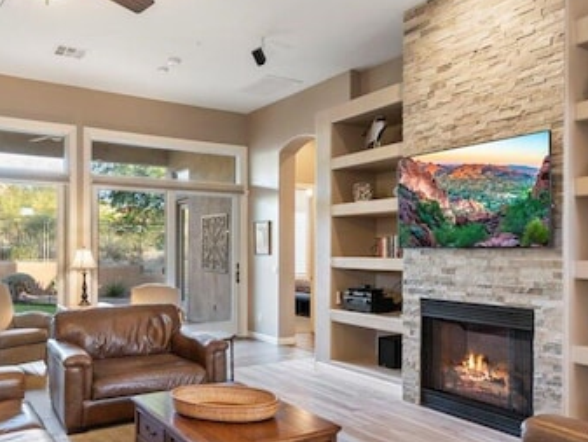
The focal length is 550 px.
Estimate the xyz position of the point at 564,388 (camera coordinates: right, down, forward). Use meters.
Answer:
(1.82, 1.14, 3.71)

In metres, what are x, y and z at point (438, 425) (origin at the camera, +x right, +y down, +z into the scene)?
(1.11, 1.57, 4.17)

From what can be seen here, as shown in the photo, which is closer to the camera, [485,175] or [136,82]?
[485,175]

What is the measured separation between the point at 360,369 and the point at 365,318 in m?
0.53

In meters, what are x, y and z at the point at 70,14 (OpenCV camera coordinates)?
(-2.00, -1.83, 4.87)

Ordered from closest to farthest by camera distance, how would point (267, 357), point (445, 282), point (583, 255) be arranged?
point (583, 255) → point (445, 282) → point (267, 357)

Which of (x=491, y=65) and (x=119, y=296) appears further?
(x=119, y=296)

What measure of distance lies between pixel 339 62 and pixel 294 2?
156cm

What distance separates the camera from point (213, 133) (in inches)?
318

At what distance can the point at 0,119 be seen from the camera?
6.35 meters

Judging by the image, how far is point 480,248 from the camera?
4.28 m

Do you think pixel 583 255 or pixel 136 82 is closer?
pixel 583 255

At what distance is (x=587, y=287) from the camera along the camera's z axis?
12.6 ft

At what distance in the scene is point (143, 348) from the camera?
14.8 feet

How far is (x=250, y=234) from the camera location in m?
8.17

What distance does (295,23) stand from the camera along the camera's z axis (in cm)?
512

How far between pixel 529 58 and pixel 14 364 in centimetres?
531

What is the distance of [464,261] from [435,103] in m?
1.35

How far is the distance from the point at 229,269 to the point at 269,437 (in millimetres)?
5681

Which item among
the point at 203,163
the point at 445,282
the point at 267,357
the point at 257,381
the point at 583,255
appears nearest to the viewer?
the point at 583,255

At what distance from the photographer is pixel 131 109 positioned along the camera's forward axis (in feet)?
24.2

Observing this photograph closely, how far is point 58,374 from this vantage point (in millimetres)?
3840

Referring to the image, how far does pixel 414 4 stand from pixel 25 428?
14.2 ft
